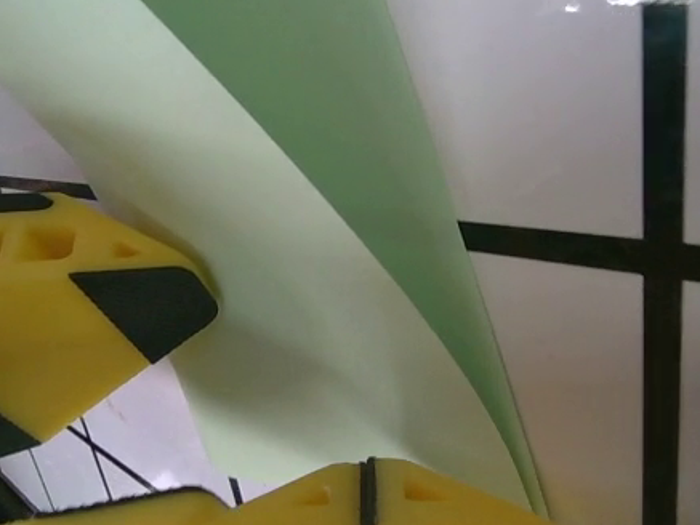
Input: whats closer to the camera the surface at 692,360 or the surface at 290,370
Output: The surface at 692,360
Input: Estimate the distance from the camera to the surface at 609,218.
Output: 7 cm
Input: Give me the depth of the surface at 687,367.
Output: 7 cm
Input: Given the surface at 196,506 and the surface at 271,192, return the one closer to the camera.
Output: The surface at 196,506
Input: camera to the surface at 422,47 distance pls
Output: 7 cm
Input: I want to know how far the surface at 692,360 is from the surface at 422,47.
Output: 5 cm
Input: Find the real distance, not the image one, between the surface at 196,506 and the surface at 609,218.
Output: 6 cm
